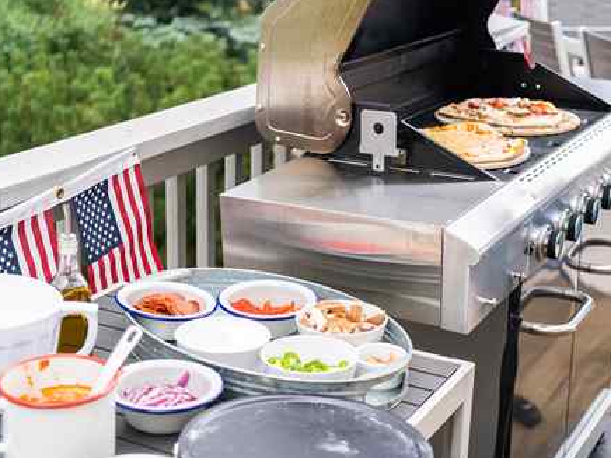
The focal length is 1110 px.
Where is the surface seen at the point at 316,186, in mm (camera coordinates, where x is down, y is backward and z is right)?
(-90, -2398, 23)

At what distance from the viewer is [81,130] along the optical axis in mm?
5830

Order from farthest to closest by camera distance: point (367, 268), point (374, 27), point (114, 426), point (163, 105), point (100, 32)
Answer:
point (100, 32) → point (163, 105) → point (374, 27) → point (367, 268) → point (114, 426)

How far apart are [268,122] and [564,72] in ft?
10.6

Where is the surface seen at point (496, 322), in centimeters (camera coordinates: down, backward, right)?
(21, -245, 42)

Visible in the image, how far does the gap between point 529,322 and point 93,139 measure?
1046 mm

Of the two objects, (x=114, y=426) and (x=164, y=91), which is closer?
(x=114, y=426)

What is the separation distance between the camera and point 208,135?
8.79 ft

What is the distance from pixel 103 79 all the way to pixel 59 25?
1.32 m

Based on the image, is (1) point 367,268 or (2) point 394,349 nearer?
(2) point 394,349

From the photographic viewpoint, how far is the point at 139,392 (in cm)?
168

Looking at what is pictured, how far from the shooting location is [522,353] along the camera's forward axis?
2.50 meters

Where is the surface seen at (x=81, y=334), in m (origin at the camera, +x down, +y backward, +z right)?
(0.18, -1.90, -0.38)

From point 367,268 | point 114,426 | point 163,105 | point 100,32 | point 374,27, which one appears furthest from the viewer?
point 100,32

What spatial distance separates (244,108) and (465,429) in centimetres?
118

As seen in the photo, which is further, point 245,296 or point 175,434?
point 245,296

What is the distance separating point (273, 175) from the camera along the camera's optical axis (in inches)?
97.9

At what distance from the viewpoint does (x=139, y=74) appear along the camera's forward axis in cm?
679

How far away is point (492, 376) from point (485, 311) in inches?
12.6

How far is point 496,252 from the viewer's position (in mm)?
2178

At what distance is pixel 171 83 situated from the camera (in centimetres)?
655

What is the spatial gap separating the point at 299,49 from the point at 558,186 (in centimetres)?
64

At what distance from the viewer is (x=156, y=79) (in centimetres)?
669
